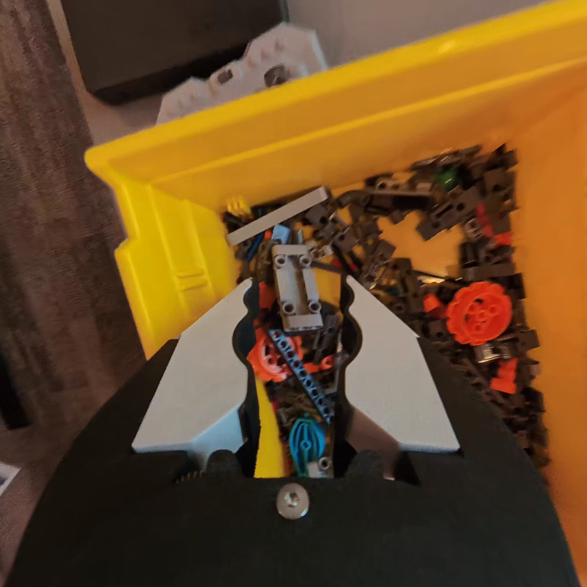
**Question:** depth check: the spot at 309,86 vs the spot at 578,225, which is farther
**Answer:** The spot at 578,225

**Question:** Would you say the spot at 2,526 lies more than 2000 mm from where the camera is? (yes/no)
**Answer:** No

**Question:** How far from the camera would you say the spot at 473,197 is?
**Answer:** 171 mm

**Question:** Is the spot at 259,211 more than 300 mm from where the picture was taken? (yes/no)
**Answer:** No

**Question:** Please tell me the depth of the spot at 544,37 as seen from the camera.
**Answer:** 86 mm

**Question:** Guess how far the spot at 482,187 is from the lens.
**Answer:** 173 mm

